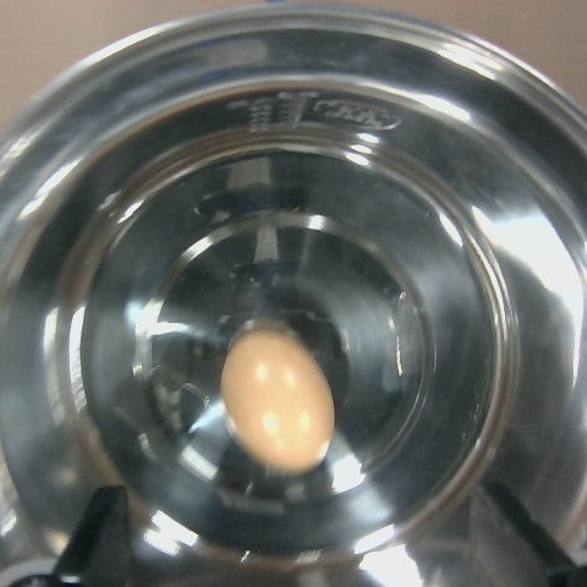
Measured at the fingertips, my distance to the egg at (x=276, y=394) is 7.4 centimeters.
